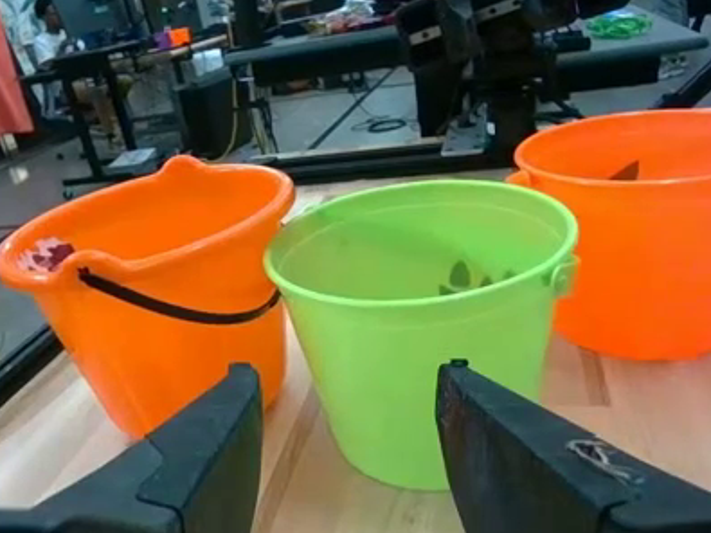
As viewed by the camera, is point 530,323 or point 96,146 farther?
point 96,146

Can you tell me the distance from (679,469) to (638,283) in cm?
10.0

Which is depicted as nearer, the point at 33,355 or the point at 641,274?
the point at 641,274

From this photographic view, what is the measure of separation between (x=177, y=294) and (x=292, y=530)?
126mm

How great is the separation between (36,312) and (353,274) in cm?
267.7

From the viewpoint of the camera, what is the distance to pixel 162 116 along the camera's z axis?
15.089ft

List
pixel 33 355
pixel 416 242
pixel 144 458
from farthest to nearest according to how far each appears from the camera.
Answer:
pixel 33 355
pixel 416 242
pixel 144 458

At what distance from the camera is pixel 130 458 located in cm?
6.6

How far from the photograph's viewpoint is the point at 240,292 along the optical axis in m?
0.285

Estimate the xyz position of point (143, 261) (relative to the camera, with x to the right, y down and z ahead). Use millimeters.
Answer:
(-95, -2, 252)

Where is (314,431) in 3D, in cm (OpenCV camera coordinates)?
(-2.5, 9.6, 33.5)

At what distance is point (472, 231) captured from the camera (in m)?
0.350

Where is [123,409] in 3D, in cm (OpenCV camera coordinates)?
(-13.2, 8.1, 31.6)

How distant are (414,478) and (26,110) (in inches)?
212.01

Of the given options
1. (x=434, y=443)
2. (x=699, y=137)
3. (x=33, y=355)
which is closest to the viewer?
(x=434, y=443)

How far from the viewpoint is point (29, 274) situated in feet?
0.851

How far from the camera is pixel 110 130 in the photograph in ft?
14.646

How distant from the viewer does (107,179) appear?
434.5cm

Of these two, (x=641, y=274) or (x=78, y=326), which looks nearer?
(x=78, y=326)

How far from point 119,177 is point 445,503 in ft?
14.954

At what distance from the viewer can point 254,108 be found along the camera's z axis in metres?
1.214

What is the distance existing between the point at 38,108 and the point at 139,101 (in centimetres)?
108.8

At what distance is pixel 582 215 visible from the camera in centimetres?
33.0
